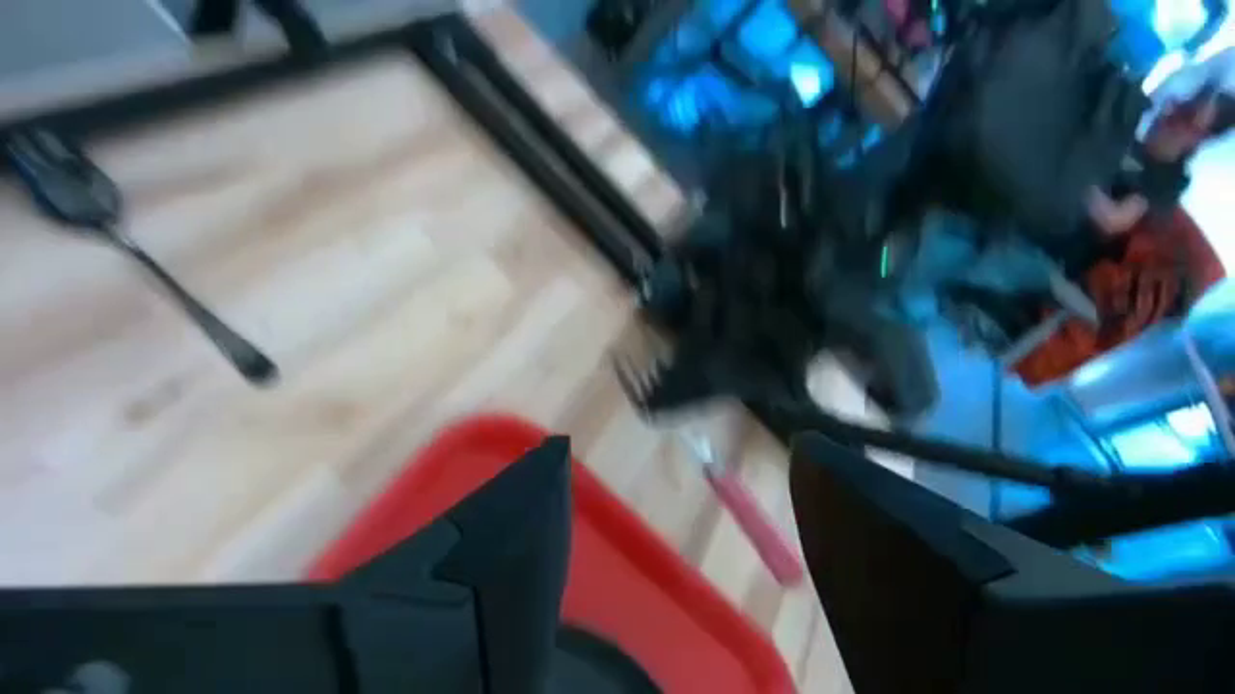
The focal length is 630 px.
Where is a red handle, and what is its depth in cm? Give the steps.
Position in the image: (778, 556)
Opposite edges: (721, 474), (798, 583)
Size in pixels = √((798 − 721)² + (583 − 474)²) = 133 px
True size ≈ 12.1 cm
Depth = focal length × true size ÷ size in pixels = 630 × 12.1 ÷ 133 = 57.3 cm
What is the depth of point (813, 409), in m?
0.62
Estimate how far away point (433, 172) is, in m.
0.52
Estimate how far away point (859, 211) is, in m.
0.30
